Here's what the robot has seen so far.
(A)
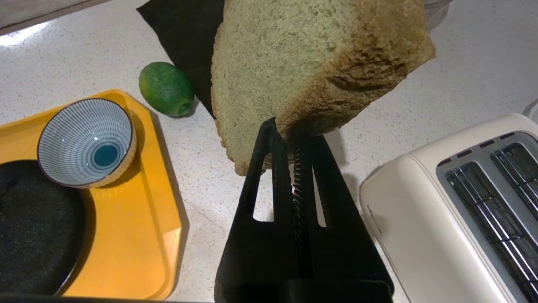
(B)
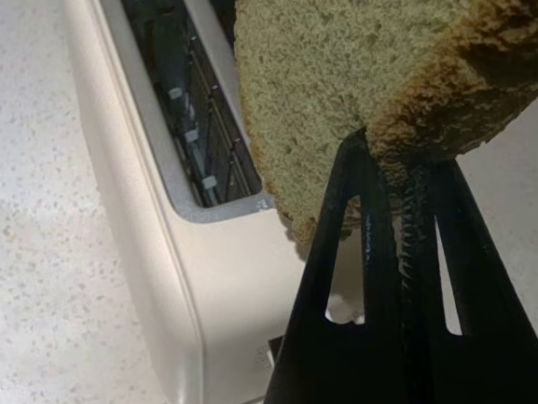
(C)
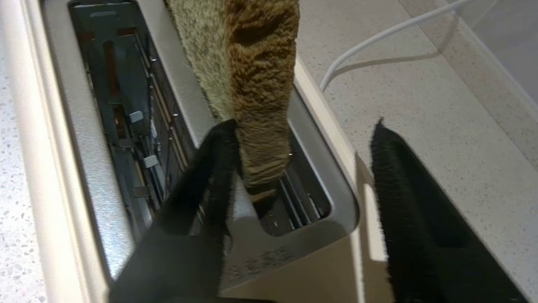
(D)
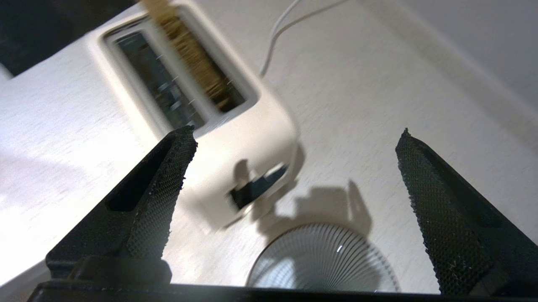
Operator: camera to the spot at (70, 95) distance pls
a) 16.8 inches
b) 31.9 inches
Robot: a
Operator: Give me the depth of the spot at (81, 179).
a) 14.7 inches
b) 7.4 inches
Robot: a
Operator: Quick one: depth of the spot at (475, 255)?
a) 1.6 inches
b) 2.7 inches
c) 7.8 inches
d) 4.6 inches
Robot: b
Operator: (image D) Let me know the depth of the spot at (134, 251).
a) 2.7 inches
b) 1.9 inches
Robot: a
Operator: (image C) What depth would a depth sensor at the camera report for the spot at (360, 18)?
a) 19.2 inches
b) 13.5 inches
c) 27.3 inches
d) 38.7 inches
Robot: a
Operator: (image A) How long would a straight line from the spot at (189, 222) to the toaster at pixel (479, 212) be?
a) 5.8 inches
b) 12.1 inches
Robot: b
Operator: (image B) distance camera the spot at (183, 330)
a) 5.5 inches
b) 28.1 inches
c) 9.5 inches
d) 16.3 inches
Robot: c
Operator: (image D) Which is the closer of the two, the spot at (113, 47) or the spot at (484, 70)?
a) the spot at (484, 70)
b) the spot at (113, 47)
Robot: b
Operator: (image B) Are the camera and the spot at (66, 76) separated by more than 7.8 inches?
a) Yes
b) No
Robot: a
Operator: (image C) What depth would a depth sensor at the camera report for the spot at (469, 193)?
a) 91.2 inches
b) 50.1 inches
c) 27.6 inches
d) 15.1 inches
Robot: d
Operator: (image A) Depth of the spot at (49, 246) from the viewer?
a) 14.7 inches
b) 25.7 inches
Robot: a
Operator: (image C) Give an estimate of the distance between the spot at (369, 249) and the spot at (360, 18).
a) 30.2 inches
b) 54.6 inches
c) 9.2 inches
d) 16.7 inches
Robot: d
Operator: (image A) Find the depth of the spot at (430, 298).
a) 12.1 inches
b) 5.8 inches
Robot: a
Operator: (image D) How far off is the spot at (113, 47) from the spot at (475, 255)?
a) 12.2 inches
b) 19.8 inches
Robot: a
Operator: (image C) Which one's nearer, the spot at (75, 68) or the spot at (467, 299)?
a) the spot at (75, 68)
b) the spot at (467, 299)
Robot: b
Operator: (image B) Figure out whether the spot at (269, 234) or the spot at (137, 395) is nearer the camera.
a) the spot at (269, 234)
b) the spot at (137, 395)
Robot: a
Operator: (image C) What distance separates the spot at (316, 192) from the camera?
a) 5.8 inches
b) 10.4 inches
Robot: a
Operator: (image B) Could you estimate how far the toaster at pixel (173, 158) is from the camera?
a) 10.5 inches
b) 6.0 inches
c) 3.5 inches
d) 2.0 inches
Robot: a
